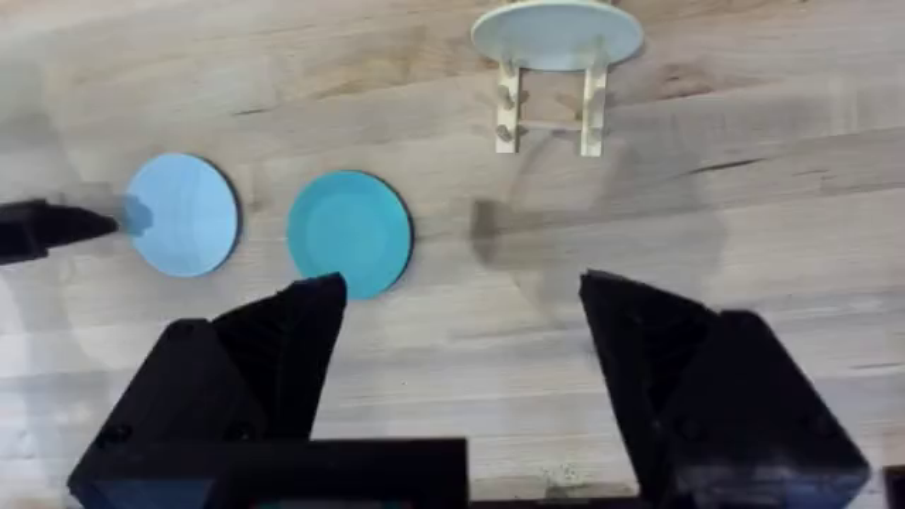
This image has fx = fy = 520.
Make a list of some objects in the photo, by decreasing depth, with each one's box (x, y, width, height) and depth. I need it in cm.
light blue plate: [126, 154, 113, 123]; 48.9 cm
light blue plate: [287, 171, 126, 129]; 45.9 cm

